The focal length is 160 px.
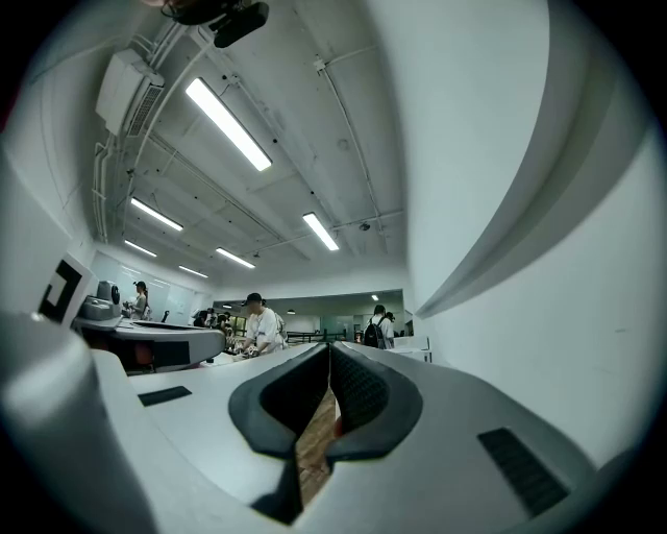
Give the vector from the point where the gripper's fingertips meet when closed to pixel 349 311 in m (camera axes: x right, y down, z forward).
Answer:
(0.608, 1.583, 5.273)

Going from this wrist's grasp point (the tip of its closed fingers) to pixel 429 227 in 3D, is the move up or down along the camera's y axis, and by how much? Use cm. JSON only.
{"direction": "up", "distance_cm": 36.3}

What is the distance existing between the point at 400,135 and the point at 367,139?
0.431m

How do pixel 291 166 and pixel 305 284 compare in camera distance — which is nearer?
pixel 291 166

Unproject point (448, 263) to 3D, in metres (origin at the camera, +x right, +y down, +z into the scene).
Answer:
(0.746, -0.008, 0.883)

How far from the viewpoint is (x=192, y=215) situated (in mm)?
3210

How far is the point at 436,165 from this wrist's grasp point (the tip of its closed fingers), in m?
1.075

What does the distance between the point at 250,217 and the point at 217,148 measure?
5.134ft

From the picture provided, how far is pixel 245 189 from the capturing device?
8.203ft

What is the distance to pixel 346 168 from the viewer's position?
6.795 ft

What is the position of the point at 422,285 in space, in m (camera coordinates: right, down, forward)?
(1.166, 0.268, 1.875)

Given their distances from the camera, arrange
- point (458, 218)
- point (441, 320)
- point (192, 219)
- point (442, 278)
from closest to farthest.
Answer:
point (458, 218) → point (442, 278) → point (441, 320) → point (192, 219)

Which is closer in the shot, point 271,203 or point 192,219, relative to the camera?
point 271,203

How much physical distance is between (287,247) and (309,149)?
3.060 m

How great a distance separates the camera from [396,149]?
162.4 centimetres

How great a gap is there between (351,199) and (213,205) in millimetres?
3066

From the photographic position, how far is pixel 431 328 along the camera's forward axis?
2.161 m

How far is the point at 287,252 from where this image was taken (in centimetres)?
482.4

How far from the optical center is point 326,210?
8.657ft

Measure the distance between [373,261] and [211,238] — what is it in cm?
496.2

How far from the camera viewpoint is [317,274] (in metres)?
4.619

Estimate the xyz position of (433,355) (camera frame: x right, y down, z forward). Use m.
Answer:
(1.616, 1.456, 2.085)

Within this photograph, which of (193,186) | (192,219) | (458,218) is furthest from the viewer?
(192,219)

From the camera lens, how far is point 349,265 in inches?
170.07

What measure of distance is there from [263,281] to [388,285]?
419.1 cm

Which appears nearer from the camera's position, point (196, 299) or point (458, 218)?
point (458, 218)

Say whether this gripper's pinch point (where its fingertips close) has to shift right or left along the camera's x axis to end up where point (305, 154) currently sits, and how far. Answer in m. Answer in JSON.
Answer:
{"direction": "left", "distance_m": 0.347}
